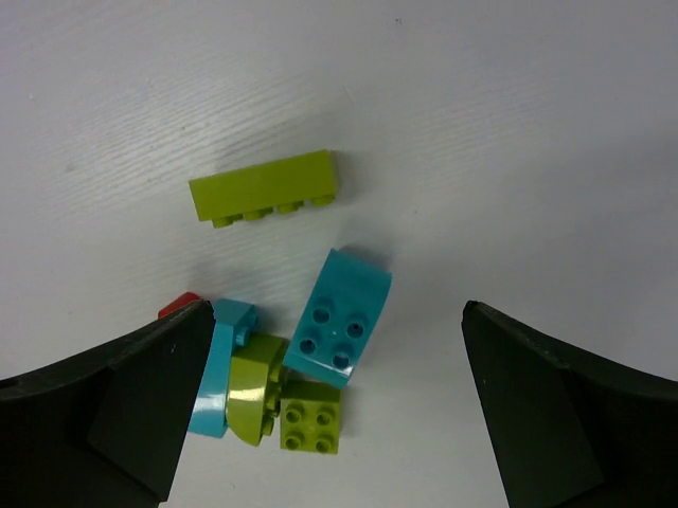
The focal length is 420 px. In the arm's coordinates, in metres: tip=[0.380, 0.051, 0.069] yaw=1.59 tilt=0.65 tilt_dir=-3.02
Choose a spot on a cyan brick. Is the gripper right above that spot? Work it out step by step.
Cyan brick: pixel (339, 318)
Spot straight below the gripper: (343, 283)
Gap right in the picture ~ -0.002 m
Gap up in the picture ~ -0.015 m
Picture right, in the arm's axes = (cos(yaw), sin(yaw)) = (cos(1.59), sin(1.59)) = (-0.019, 1.000)
Picture up, in the arm's axes = (-sin(yaw), cos(yaw)) = (-1.000, -0.019)
Move = gap right * picture right + gap up * picture up = -0.002 * (-0.019, 1.000) + (-0.015) * (-1.000, -0.019) = (0.015, -0.002) m
New position = tip + move = (0.380, 0.051) + (0.015, -0.002) = (0.395, 0.049) m
Length of the move = sqrt(0.015**2 + (-0.002)**2) = 0.015 m
Lined up (within 0.02 m)? 0.015 < 0.02, so yes
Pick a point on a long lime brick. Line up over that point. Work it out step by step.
Long lime brick: pixel (265, 187)
Spot straight below the gripper: (343, 283)
Gap right in the picture ~ -0.034 m
Gap up in the picture ~ 0.042 m
Picture right, in the arm's axes = (cos(yaw), sin(yaw)) = (cos(1.59), sin(1.59)) = (-0.019, 1.000)
Picture up, in the arm's axes = (-sin(yaw), cos(yaw)) = (-1.000, -0.019)
Move = gap right * picture right + gap up * picture up = -0.034 * (-0.019, 1.000) + 0.042 * (-1.000, -0.019) = (-0.041, -0.035) m
New position = tip + move = (0.380, 0.051) + (-0.041, -0.035) = (0.339, 0.016) m
Length of the move = sqrt((-0.041)**2 + (-0.035)**2) = 0.054 m
Lined up before moving (within 0.02 m)? 0.054 >= 0.02, so no
